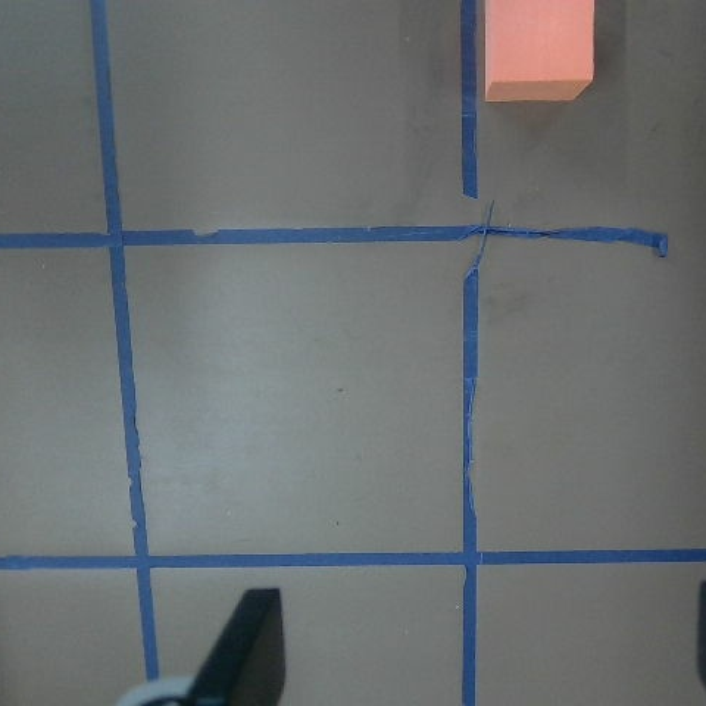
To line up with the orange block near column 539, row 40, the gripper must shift right.
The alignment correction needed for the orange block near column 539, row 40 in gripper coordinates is 4.7 cm to the right and 21.6 cm up.
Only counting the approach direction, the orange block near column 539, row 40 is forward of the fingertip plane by 25.0 cm.
